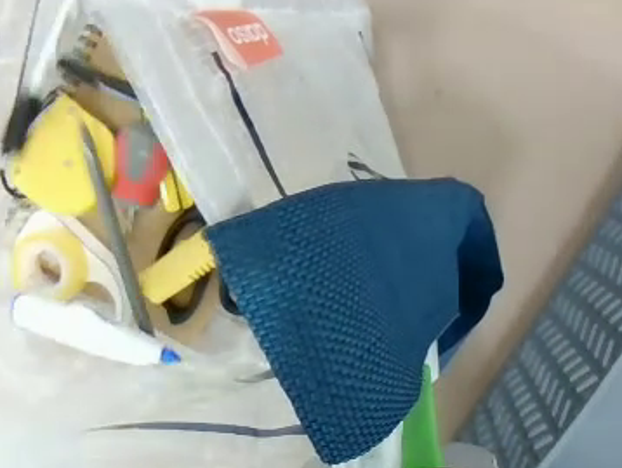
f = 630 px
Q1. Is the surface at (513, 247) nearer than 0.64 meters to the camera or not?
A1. Yes.

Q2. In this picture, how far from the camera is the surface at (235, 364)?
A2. 0.368 meters.

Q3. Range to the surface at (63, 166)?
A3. 0.321 meters.

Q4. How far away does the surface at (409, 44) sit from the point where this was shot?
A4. 0.349 meters.

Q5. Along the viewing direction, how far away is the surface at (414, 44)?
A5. 0.349 meters.

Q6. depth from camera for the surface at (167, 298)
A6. 0.352 meters.

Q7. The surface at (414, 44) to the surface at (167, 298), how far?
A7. 0.202 meters.

